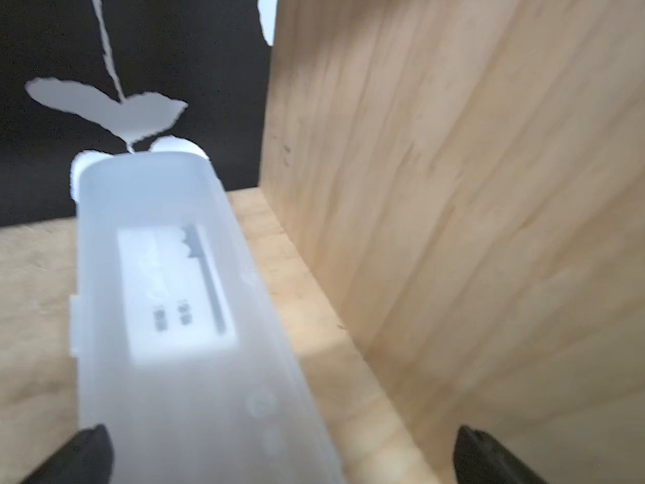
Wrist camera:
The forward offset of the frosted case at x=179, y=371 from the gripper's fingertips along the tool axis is 3 centimetres.
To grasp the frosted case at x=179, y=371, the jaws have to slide left.
